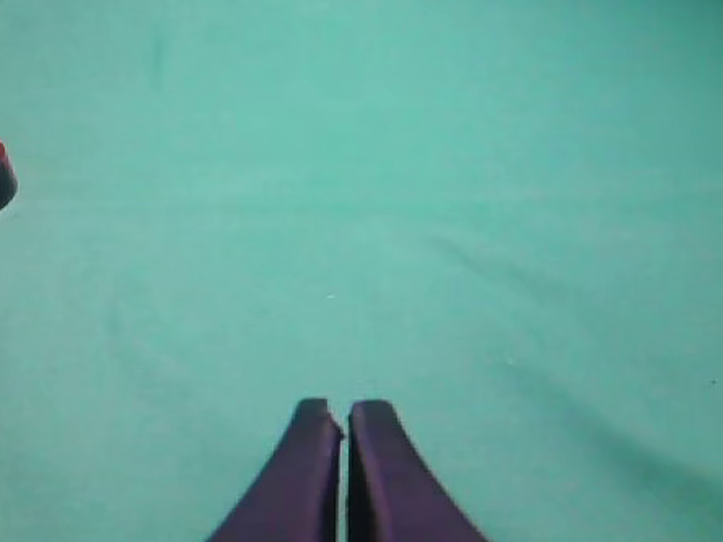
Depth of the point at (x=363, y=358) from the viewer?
~29.8cm.

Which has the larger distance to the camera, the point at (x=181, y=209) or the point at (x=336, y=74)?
The point at (x=336, y=74).

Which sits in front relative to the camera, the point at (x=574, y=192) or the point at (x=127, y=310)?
The point at (x=127, y=310).

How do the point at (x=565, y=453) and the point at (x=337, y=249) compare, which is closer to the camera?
The point at (x=565, y=453).

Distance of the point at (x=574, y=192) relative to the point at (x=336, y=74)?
~15.9cm.

